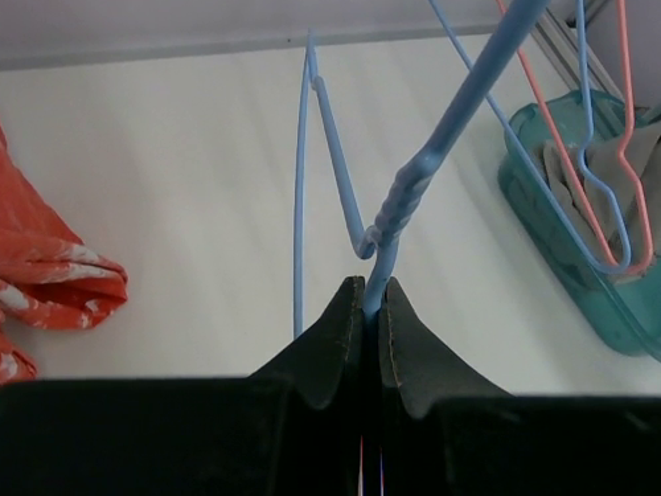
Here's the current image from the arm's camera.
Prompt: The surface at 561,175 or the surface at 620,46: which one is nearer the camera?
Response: The surface at 561,175

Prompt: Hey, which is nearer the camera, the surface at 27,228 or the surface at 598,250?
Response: The surface at 27,228

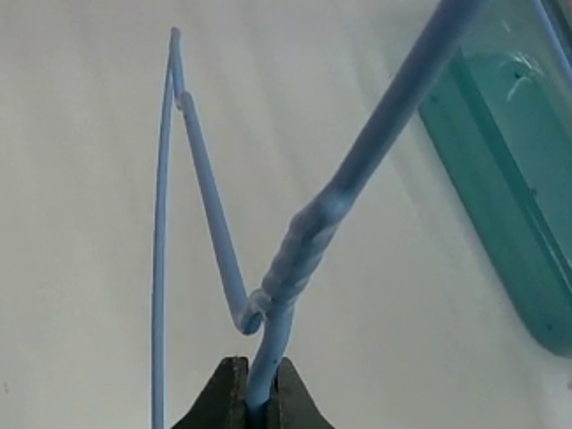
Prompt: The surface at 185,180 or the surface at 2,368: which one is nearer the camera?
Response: The surface at 2,368

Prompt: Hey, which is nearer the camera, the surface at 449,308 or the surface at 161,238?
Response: The surface at 161,238

